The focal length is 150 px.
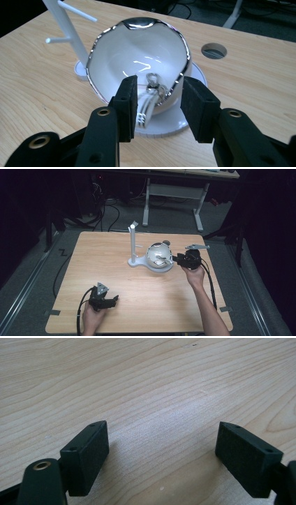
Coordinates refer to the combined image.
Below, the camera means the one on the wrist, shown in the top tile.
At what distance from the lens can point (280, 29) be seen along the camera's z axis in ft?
4.151

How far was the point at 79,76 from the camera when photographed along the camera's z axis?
291mm

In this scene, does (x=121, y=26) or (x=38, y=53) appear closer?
(x=121, y=26)

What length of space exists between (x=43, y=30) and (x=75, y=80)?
0.247m

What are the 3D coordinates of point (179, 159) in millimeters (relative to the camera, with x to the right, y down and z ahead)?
(42, 99, 198)

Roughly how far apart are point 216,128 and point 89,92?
0.249m

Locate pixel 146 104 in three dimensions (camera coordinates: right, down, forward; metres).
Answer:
(-0.001, 0.020, 0.139)

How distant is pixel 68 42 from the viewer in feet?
0.788

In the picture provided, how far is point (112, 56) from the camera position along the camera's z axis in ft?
0.763

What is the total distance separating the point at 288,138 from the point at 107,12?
48.6 cm

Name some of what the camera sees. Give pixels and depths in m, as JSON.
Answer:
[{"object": "silver handle", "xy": [150, 96], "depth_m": 0.159}]

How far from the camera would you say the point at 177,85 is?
0.165 meters

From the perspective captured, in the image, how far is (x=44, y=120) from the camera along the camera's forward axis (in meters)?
0.255

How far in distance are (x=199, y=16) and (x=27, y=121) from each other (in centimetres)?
159.8

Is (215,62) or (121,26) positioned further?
(215,62)

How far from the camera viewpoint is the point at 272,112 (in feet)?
0.723

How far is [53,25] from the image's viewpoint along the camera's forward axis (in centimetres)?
44.3

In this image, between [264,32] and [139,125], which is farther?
[264,32]
